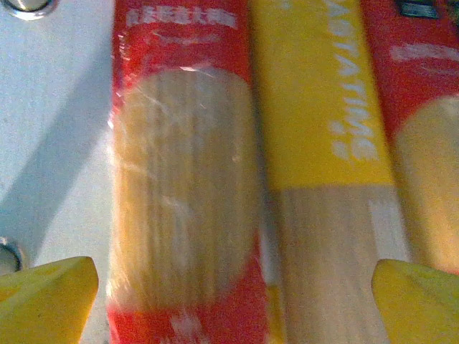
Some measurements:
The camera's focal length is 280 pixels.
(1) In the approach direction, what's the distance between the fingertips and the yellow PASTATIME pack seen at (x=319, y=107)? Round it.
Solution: I'd say 0.10 metres.
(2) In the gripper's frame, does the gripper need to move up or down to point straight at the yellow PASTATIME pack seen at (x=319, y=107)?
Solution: Go up.
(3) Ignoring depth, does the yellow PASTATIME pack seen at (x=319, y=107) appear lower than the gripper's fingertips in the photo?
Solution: No.
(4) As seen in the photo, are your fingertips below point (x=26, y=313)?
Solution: No.
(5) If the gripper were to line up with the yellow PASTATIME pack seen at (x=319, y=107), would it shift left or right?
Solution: The yellow PASTATIME pack seen at (x=319, y=107)? right.
